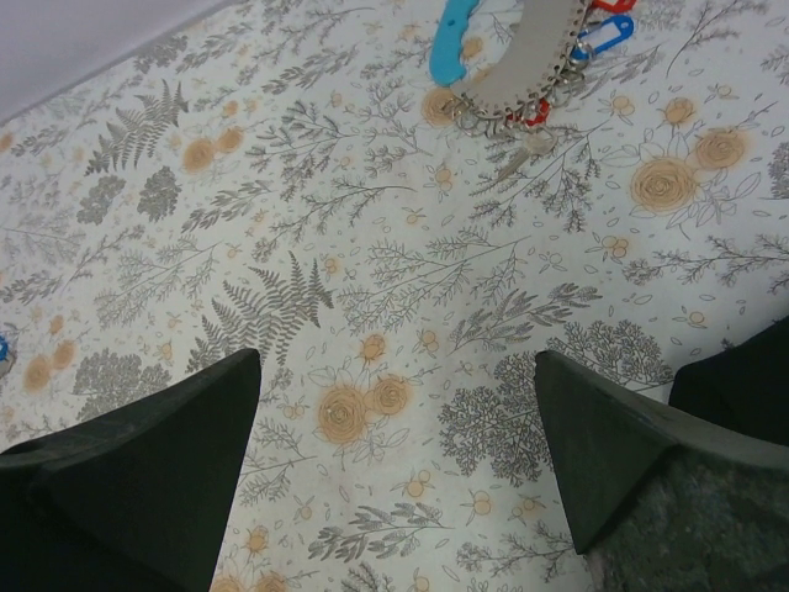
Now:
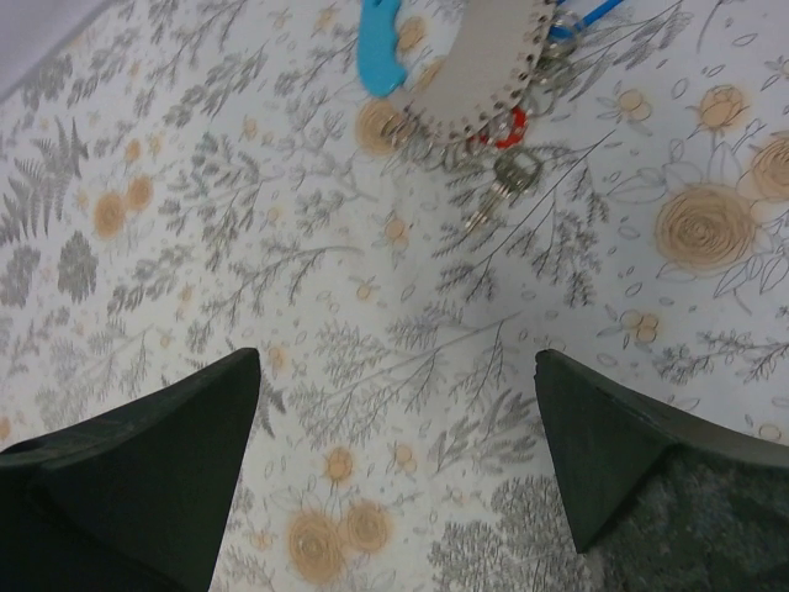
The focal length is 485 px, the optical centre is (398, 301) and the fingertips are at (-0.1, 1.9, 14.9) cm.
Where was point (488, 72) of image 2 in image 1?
[526, 74]
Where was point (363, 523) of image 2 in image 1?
[386, 392]
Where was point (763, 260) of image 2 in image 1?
[699, 206]
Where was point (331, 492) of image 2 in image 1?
[362, 369]
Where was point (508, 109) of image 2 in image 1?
[538, 98]
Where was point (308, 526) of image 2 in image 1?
[339, 397]
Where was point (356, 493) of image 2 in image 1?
[384, 369]
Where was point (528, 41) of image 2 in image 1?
[556, 57]
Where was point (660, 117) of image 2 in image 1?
[639, 114]
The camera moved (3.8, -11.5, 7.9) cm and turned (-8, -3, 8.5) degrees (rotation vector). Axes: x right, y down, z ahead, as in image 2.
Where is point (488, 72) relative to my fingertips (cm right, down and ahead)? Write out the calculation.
Match in image 1: (526, 74)
Lens distortion: small
Corrected for the turn = (526, 74) rotated by (8, 3, -8.5) degrees = (522, -40)
Disparity in y = -40 - 72 = -112 px
Pixels from centre = -40 - 301 = -341 px
Depth = (focal length · move down - pixels from centre · move ahead) / disparity = (485 · (-11.5) - (-341) · 7.9) / (-112) = (-5577.5 - (-2693.9)) / (-112) = -2883.6 / (-112) = 25.7 cm
Right of the camera = (x - centre x) · depth / focal length = (488 - 398) · 25.7 / 485 = 4.8 cm
Down from the camera = (y - centre y) · depth / focal length = (72 - 301) · 25.7 / 485 = -12.1 cm
From the fingertips = (right, down, depth) - fingertips = (4.8, -12.1, 25.7) - (-0.1, 1.9, 14.9) = (4.9, -14.0, 10.8) cm
Between the fingers? no
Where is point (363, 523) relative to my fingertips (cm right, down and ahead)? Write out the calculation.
Match in image 1: (386, 392)
Lens distortion: small
Corrected for the turn = (386, 392) rotated by (8, 3, -8.5) degrees = (420, 322)
Disparity in y = 322 - 523 = -201 px
Pixels from centre = 322 - 301 = 21 px
Depth = (focal length · move down - pixels from centre · move ahead) / disparity = (485 · (-11.5) - 21 · 7.9) / (-201) = (-5577.5 - 165.9) / (-201) = -5743.4 / (-201) = 28.6 cm
Right of the camera = (x - centre x) · depth / focal length = (363 - 398) · 28.6 / 485 = -2.1 cm
Down from the camera = (y - centre y) · depth / focal length = (523 - 301) · 28.6 / 485 = 13.1 cm
From the fingertips = (right, down, depth) - fingertips = (-2.1, 13.1, 28.6) - (-0.1, 1.9, 14.9) = (-2.0, 11.2, 13.7) cm
Between the fingers? no
